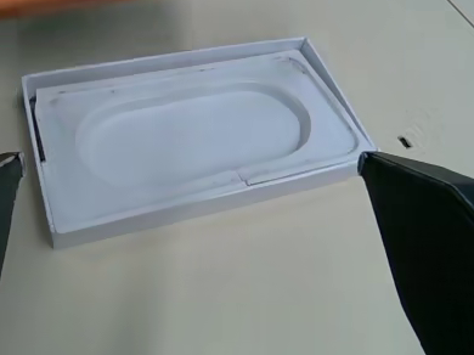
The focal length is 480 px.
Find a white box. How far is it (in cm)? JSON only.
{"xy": [146, 142], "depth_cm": 27.4}
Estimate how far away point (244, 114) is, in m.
0.29
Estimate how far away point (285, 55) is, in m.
0.33
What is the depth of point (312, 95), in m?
0.31
